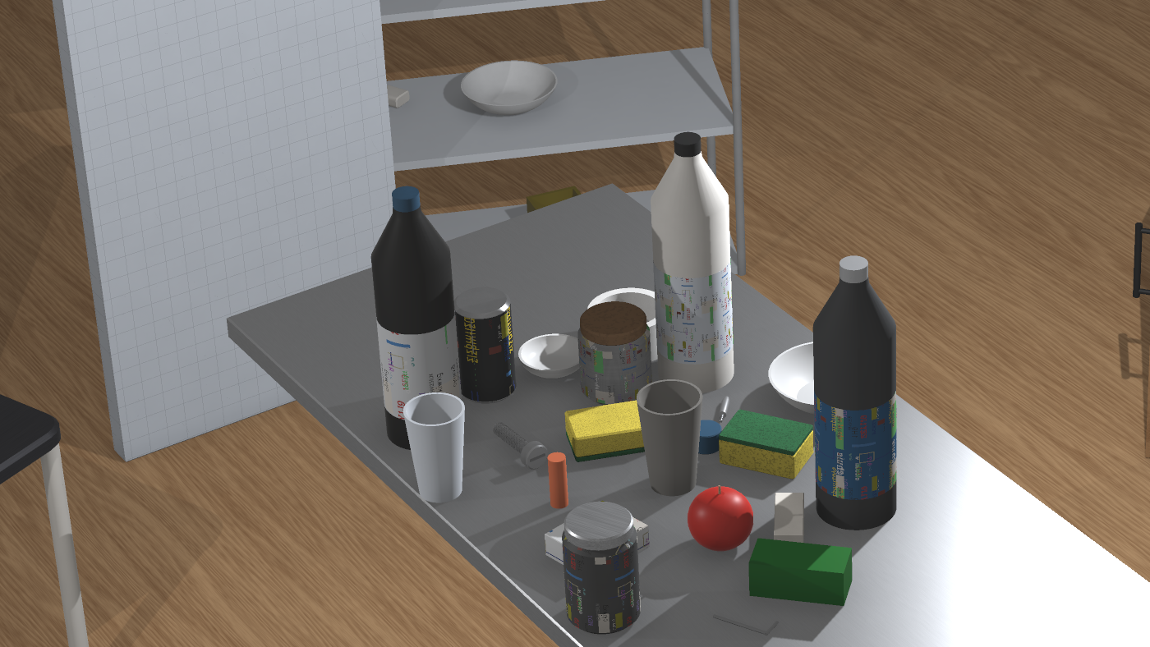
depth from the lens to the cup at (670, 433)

3.99 m.

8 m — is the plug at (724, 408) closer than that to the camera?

Yes.

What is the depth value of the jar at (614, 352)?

4.16 m.

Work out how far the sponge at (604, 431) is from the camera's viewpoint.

4.10 m.

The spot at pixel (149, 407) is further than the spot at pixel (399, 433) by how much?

1.62 m.

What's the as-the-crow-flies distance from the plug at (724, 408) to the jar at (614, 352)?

0.14 m.

